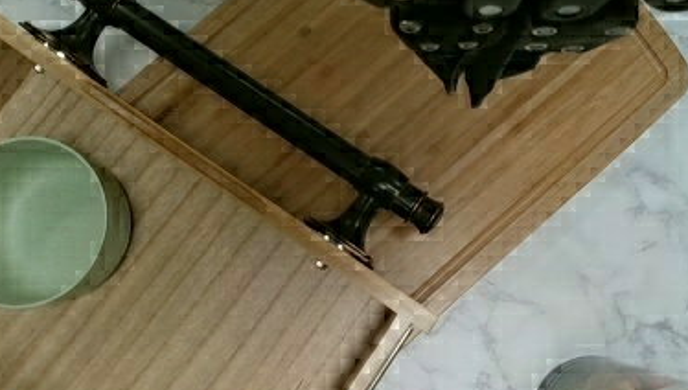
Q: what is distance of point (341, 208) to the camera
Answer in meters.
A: 0.427 meters.
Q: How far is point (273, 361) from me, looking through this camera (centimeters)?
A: 39.8 centimeters.
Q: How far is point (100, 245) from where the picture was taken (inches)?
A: 14.2 inches.
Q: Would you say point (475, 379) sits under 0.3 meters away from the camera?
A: No.
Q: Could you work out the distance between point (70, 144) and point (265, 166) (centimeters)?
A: 14.4 centimeters.
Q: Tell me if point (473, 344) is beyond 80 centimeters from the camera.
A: No.
